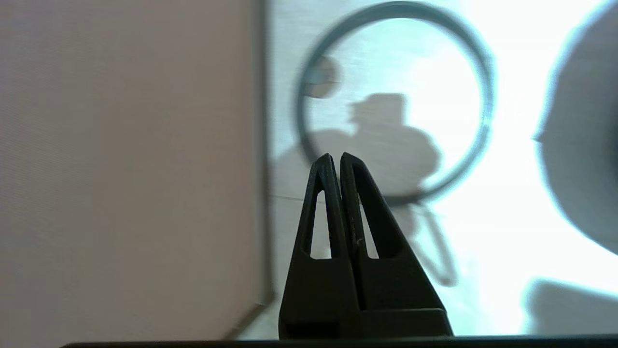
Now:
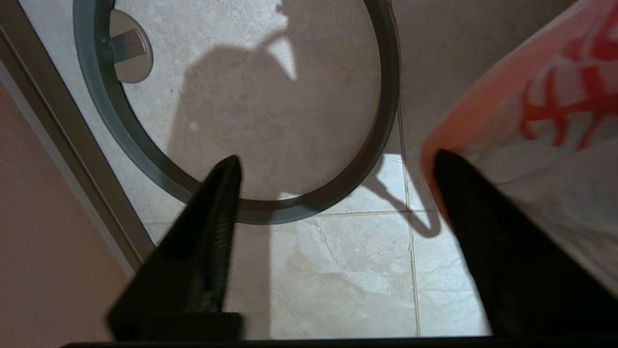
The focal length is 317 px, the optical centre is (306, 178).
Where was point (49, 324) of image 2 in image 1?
[219, 226]
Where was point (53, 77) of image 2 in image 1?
[269, 84]
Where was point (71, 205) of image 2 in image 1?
[250, 160]
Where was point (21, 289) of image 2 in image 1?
[219, 194]
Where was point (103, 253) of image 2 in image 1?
[251, 201]
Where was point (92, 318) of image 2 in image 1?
[233, 240]
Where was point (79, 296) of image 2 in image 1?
[234, 219]
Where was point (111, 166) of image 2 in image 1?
[272, 148]
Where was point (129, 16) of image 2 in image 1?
[333, 61]
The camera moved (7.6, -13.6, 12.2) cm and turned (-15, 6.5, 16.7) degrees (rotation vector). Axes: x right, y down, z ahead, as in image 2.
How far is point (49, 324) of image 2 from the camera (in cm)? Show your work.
In image 1: (219, 226)
Lens distortion: small
Without the rotation = (219, 226) rotated by (15, -6.5, -16.7) degrees = (187, 173)
Shift in y = 173 - 324 = -151 px
Pixels from centre = 173 - 178 = -5 px
Depth = (focal length * move down - pixels from centre * move ahead) / shift = (317 * (-13.6) - (-5) * 12.2) / (-151) = (-4311.2 - (-61)) / (-151) = -4250.2 / (-151) = 28.1 cm
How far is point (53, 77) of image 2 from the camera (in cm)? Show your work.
In image 1: (269, 84)
Lens distortion: small
Without the rotation = (269, 84) rotated by (15, -6.5, -16.7) degrees = (183, 4)
Shift in x = 183 - 53 = 130 px
Pixels from centre = 183 - 306 = -123 px
Depth = (focal length * move right - pixels from centre * move ahead) / shift = (317 * 7.6 - (-123) * 12.2) / 130 = (2409.2 - (-1500.6)) / 130 = 3909.8 / 130 = 30.1 cm
